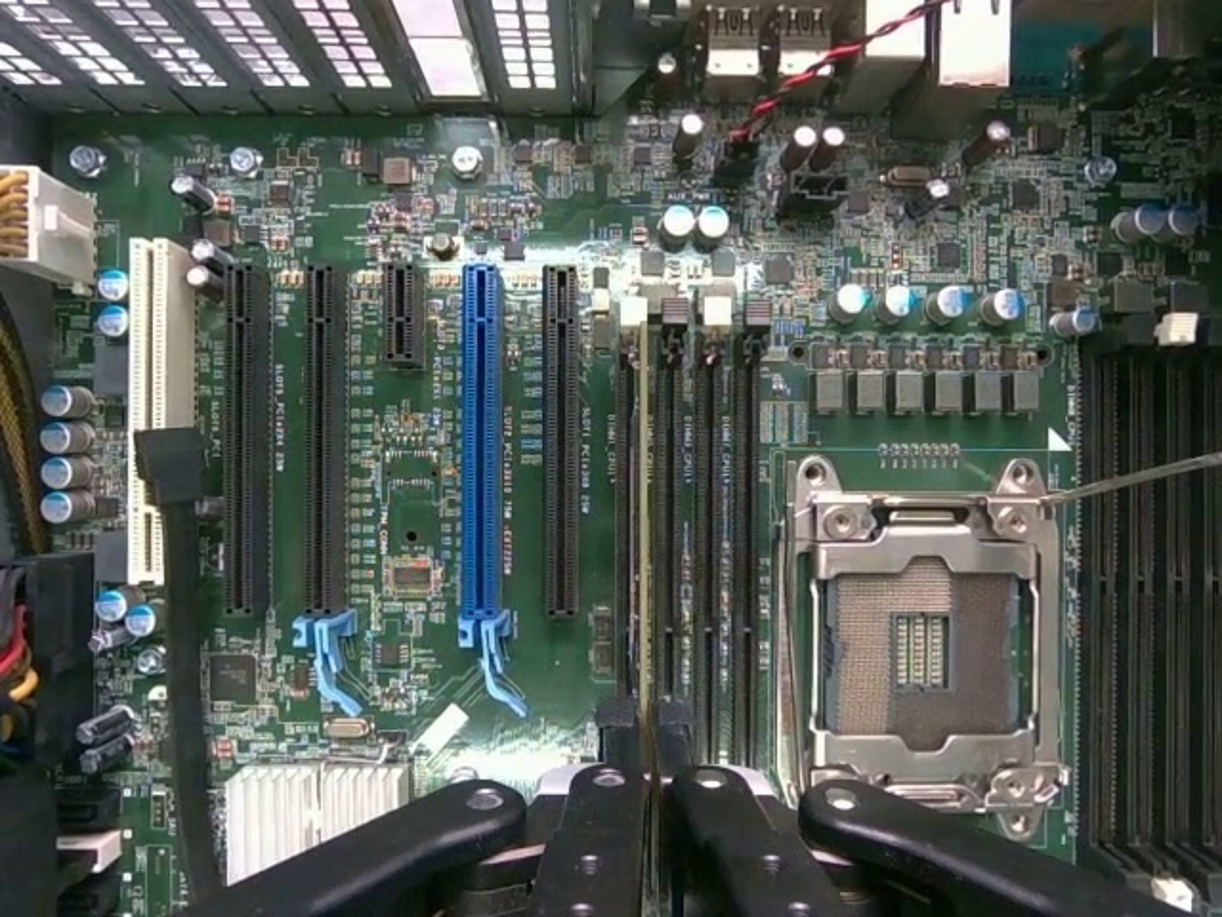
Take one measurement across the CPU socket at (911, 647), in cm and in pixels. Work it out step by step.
Physical size ≈ 7.1 cm
Edge pixels: (797, 651), (1061, 644)
Size in the image = √((1061 - 797)² + (651 - 644)²) = 264 px
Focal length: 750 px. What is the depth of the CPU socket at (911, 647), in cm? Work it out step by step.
Depth = focal length · physical size / size in the image = 750 · 7.1 / 264 = 20.2 cm
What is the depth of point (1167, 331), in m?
0.184
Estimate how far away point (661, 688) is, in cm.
19.8
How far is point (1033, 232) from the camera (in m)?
0.202
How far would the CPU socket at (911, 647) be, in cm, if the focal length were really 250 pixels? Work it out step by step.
Depth = focal length · physical size / size in the image = 250 · 7.1 / 264 = 6.7 cm
